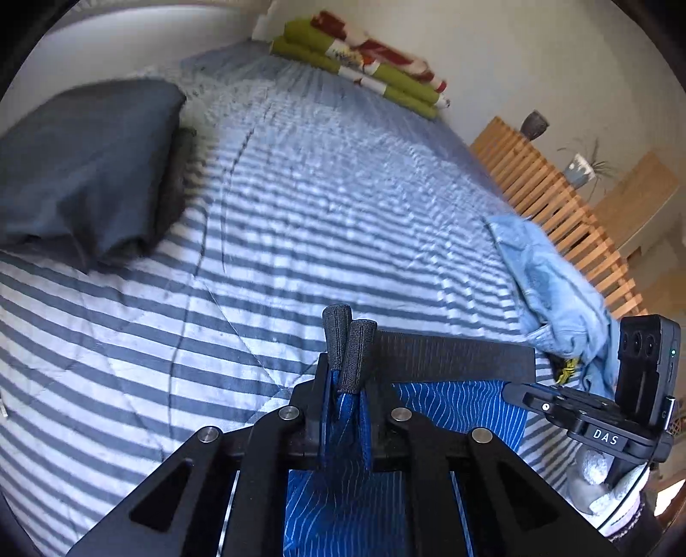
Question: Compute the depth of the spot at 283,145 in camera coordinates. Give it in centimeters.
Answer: 34.3 centimeters

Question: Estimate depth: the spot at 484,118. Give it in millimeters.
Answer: 1289 millimeters

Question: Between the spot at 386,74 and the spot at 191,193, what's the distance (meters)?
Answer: 1.161 meters

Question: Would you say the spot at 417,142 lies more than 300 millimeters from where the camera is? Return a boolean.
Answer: true

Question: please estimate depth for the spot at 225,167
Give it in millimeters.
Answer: 268 millimeters

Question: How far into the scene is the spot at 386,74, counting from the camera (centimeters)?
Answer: 88.5 centimeters

